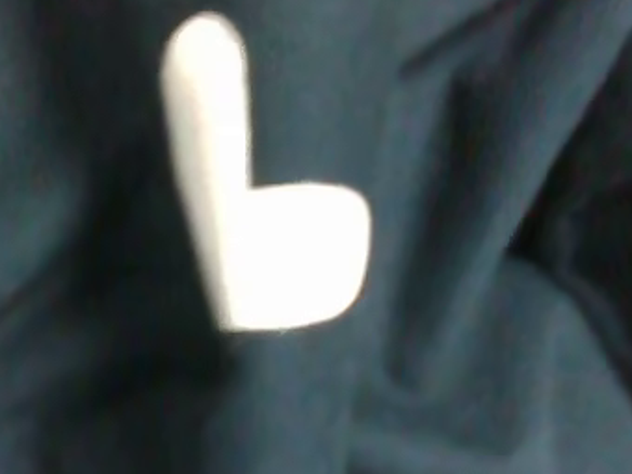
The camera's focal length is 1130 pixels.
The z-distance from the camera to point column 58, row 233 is 0.171 m.
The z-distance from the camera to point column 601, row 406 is 0.209 m.
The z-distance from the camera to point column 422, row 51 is 0.184 m.
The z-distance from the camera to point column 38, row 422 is 0.174 m.
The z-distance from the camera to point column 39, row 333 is 0.173 m.
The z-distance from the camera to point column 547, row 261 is 0.201 m.
